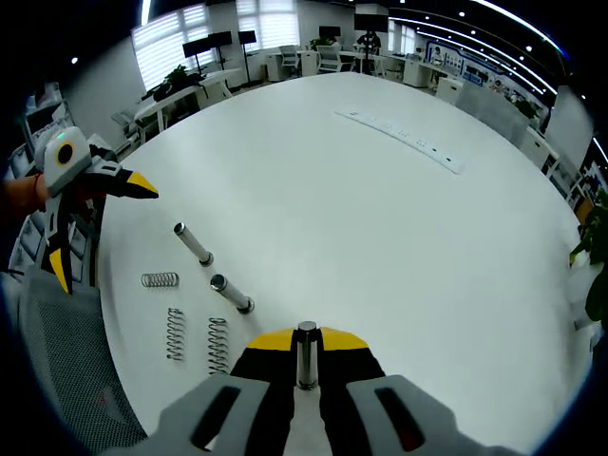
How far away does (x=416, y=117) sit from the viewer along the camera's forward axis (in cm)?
41.1

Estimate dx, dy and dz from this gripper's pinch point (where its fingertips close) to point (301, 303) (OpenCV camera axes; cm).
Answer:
(-0.9, -0.1, 4.5)

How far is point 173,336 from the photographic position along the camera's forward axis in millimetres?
150

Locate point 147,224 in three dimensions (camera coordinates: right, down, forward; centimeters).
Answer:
(-25.0, -1.7, 24.0)

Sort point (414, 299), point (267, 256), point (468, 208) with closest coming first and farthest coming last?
point (414, 299) → point (267, 256) → point (468, 208)

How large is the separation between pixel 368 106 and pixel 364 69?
3398 mm

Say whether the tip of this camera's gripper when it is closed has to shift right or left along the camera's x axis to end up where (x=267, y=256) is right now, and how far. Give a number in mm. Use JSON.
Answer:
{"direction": "left", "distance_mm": 45}

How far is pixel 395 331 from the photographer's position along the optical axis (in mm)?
149

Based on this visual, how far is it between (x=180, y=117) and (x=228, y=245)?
3.472 m

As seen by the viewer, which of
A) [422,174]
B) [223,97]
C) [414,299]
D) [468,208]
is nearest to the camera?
[414,299]

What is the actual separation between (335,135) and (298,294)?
293 millimetres

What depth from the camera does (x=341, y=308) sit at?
0.545ft

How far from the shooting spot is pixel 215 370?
13.4cm

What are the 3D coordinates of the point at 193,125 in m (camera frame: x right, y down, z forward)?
(-0.336, -0.323, 0.455)

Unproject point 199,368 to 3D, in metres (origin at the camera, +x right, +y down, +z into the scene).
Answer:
(-0.100, 0.122, 0.134)

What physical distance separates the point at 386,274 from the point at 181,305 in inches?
8.28

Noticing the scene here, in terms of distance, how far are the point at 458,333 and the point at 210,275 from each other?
25.9cm

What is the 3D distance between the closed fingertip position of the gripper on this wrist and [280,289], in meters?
0.062

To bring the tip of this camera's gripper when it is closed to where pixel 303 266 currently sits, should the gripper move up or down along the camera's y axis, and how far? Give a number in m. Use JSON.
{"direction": "up", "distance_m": 0.032}

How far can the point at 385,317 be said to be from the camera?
0.157m

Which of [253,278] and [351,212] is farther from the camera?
[351,212]

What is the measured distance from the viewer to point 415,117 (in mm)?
409

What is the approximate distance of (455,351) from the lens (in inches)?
5.00

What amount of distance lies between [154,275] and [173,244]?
4.8 cm

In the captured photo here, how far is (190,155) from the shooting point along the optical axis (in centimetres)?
34.3

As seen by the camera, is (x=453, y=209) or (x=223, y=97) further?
(x=223, y=97)

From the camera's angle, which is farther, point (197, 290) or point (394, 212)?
point (394, 212)
